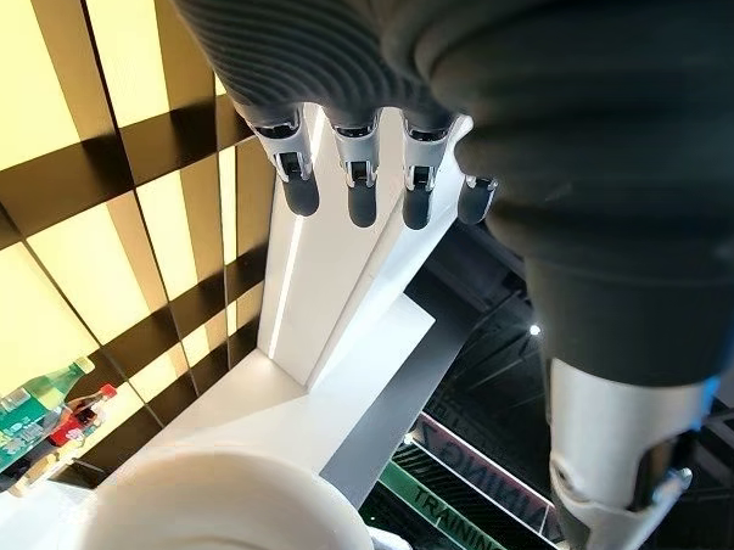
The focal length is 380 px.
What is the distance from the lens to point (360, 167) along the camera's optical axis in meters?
0.17

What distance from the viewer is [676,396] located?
60 mm

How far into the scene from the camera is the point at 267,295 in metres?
1.28

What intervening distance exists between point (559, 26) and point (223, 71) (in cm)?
7.3

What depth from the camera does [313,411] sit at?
139.5cm

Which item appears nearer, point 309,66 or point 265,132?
point 309,66

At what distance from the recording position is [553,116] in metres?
0.05

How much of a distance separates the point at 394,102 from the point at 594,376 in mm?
77

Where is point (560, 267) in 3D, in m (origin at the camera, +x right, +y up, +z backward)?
(0.031, 0.001, -0.060)

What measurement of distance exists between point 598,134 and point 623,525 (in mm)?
78

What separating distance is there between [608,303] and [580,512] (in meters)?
0.05

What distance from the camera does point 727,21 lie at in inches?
1.62

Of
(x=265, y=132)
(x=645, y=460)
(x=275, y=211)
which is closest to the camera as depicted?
(x=645, y=460)

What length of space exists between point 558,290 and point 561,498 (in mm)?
54

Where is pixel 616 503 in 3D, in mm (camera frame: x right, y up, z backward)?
(50, -46, -73)

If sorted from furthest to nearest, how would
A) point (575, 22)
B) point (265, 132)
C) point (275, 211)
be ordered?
1. point (275, 211)
2. point (265, 132)
3. point (575, 22)

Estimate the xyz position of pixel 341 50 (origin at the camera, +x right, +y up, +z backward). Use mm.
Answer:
(-5, 45, -80)

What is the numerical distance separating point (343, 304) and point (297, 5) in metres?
1.00

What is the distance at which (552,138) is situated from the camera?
0.173 ft

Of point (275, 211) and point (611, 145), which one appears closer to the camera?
point (611, 145)

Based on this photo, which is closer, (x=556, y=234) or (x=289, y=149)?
(x=556, y=234)

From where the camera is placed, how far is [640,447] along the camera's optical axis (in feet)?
0.21

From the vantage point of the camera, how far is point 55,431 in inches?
28.42
